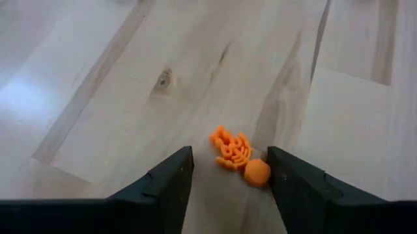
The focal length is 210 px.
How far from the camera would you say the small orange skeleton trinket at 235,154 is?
around 104 mm
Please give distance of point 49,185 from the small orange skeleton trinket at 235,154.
around 93 mm
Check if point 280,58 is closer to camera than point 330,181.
no
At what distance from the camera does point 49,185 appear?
around 103 mm
